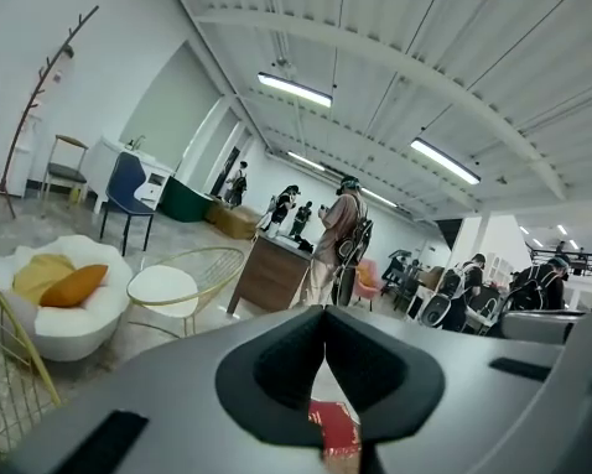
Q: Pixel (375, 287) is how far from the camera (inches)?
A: 115.8in
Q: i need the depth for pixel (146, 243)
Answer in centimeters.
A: 163.7cm
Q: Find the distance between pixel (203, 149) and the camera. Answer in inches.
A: 128.3in
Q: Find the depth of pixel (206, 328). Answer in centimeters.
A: 122.1cm
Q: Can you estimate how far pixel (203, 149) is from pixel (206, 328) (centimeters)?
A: 330.8cm
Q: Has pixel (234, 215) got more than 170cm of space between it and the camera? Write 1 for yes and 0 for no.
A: 1
